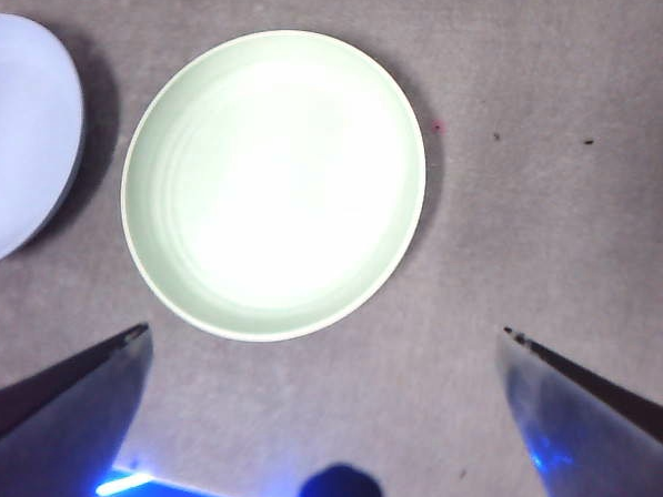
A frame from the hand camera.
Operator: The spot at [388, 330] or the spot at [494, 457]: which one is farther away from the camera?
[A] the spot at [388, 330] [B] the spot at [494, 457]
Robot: [A]
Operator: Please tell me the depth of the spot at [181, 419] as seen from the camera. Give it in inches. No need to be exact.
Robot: 3 inches
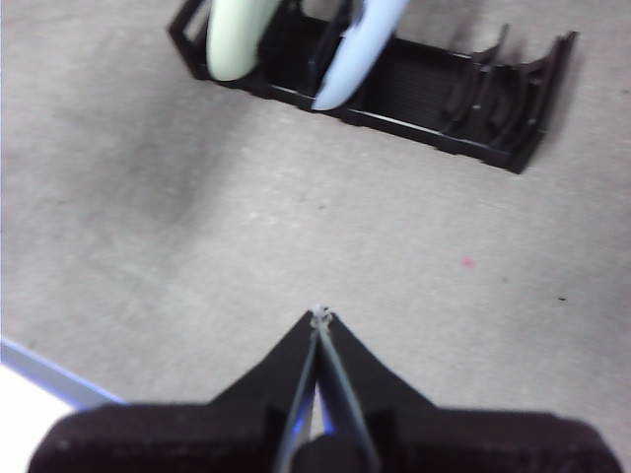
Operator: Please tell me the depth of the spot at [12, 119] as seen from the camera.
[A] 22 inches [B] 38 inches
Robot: [A]
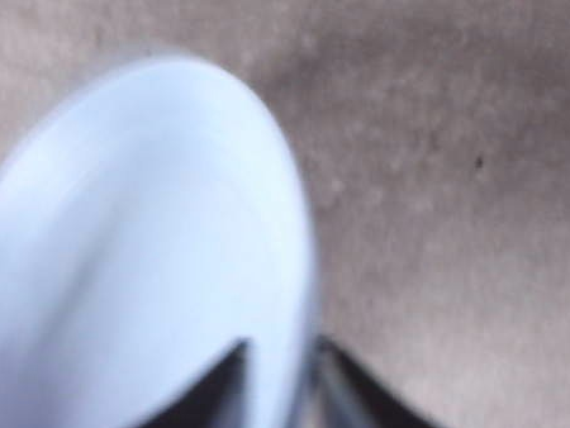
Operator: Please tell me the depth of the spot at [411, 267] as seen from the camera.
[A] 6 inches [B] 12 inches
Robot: [B]
